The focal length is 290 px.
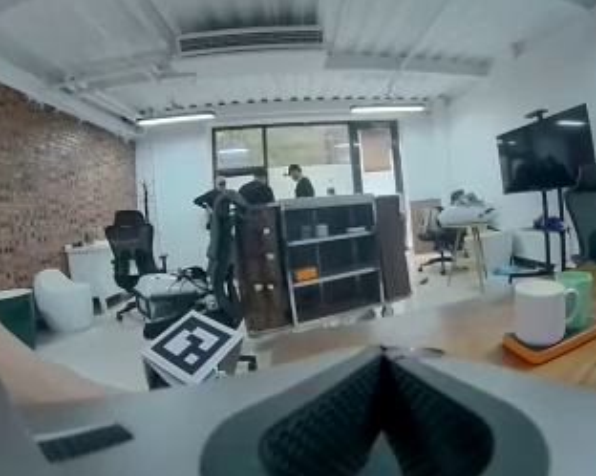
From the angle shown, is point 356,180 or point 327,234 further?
point 356,180

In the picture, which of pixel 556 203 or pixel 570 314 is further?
pixel 556 203

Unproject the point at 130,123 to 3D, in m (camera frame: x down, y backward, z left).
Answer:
(-1.723, -4.345, 2.744)

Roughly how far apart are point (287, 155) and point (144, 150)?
2.41 metres

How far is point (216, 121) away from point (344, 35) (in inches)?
98.56

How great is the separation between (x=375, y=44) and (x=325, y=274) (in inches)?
103.70

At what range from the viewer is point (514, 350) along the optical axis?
0.35m

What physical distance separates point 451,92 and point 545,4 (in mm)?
2162

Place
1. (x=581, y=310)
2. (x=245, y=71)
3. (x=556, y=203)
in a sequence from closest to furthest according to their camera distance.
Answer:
(x=581, y=310) < (x=556, y=203) < (x=245, y=71)

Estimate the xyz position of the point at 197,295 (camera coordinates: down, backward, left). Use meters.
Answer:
(0.312, -1.615, 0.551)

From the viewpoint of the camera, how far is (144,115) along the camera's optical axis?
4.32m

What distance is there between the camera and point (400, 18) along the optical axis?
7.431ft

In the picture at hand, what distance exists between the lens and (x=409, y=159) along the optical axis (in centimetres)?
406.1

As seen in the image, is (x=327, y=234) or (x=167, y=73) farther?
(x=167, y=73)

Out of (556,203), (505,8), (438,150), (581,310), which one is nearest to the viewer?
(581,310)

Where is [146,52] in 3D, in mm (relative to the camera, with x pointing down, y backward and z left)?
(-1918, -2767, 1762)

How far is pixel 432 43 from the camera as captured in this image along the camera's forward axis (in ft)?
8.71

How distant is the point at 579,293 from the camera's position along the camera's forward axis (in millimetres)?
323

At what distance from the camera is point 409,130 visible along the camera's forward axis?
13.228ft

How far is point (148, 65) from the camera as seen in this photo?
111.59 inches

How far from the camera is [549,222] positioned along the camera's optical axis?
2240 millimetres

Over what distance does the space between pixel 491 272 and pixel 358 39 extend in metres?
3.04

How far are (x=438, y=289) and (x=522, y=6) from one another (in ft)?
10.29
